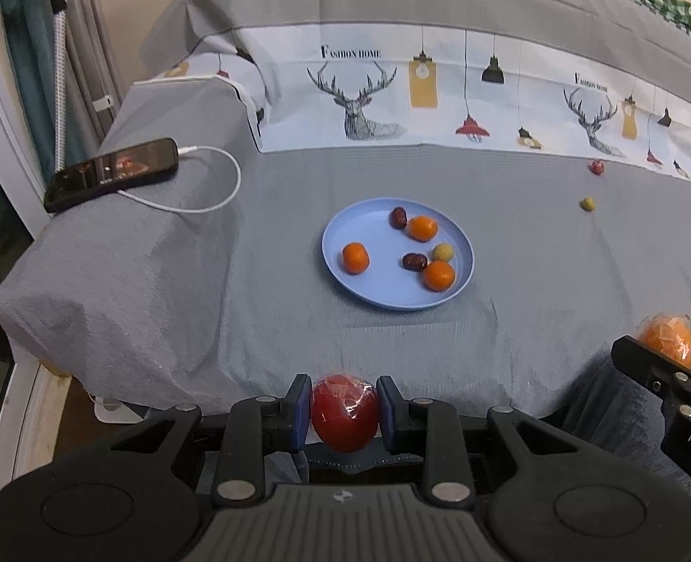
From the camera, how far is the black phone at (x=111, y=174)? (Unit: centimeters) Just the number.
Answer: 32.0
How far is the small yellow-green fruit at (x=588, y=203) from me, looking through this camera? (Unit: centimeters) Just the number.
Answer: 55.9
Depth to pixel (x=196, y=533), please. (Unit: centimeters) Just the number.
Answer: 4.6
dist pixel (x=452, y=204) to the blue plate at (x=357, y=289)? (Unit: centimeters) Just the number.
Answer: 23.5
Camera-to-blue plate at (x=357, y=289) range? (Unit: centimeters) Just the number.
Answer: 43.7
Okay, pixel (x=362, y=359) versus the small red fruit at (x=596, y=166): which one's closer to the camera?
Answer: pixel (x=362, y=359)
